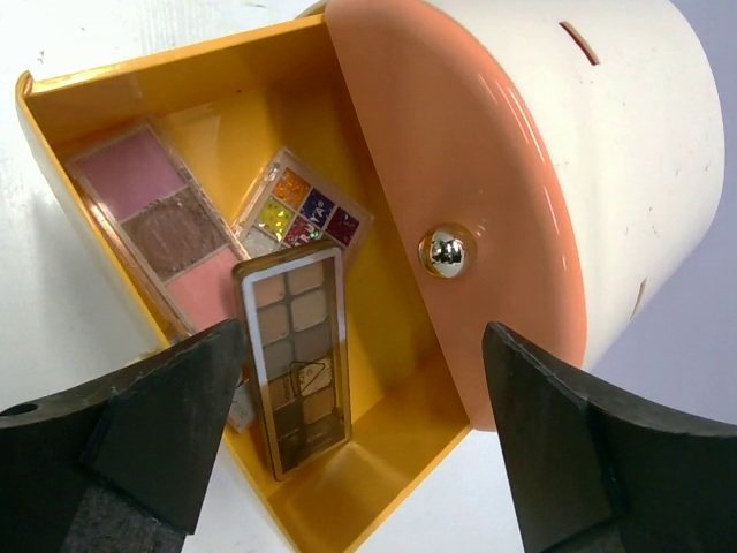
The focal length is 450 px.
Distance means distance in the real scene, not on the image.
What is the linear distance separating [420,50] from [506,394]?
0.119 m

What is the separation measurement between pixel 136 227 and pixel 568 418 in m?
0.189

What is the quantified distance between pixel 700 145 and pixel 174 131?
0.260m

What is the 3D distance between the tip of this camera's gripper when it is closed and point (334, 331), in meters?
0.091

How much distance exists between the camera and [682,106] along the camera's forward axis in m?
0.208

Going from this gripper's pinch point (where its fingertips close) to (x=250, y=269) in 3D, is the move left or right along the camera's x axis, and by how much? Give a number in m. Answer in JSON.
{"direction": "left", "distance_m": 0.050}

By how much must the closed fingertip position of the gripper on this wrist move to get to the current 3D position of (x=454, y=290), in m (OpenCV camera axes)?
(0.039, -0.011, 0.049)

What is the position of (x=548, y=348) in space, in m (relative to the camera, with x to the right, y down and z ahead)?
(0.066, 0.029, 0.176)

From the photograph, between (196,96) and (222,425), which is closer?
(222,425)

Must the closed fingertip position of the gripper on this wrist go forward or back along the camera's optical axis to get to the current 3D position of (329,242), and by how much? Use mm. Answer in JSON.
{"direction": "forward", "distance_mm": 70}

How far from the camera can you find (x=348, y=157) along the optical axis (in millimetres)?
272

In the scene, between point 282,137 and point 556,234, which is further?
point 282,137

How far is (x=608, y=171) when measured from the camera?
0.169 metres

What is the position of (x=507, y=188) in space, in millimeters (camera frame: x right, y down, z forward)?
(45, -29, 156)

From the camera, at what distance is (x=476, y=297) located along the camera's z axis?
191 mm

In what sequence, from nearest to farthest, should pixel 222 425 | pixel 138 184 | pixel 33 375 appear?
pixel 222 425, pixel 138 184, pixel 33 375

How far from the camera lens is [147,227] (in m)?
0.200

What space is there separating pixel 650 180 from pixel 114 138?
23.3 cm

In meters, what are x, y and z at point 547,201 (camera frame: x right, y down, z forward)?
(0.056, -0.024, 0.150)

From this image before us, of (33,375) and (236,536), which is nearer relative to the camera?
(33,375)

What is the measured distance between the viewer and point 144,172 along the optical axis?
0.661 ft

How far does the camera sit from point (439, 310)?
0.213 meters

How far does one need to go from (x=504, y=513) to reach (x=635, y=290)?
1.388 feet

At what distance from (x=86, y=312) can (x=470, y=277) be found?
0.245 m

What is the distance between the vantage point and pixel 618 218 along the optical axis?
173 millimetres

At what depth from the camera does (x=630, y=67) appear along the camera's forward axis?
0.189 metres

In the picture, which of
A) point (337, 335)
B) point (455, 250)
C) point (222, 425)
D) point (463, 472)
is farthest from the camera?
point (463, 472)
